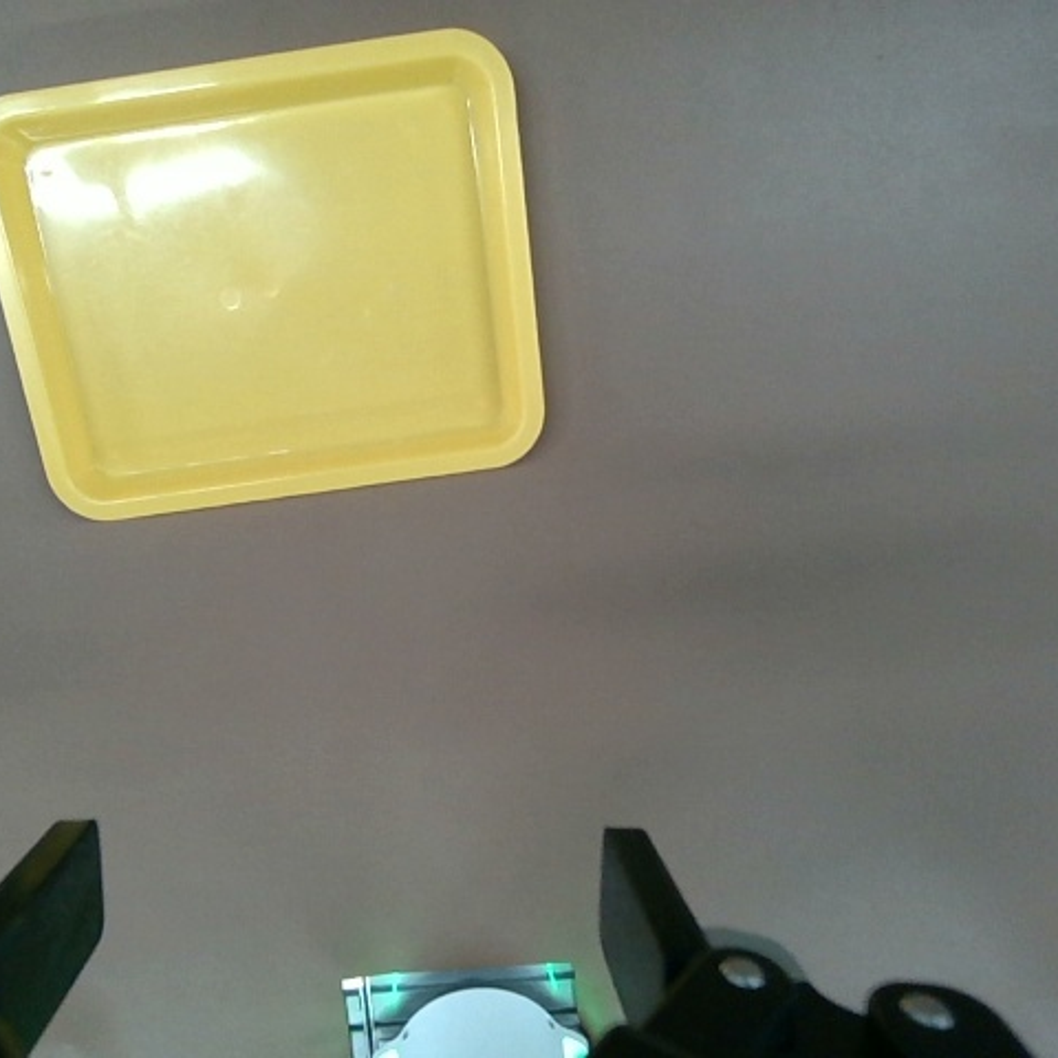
Quick one: is the yellow tray under 10 in wide? Reply YES or NO.

NO

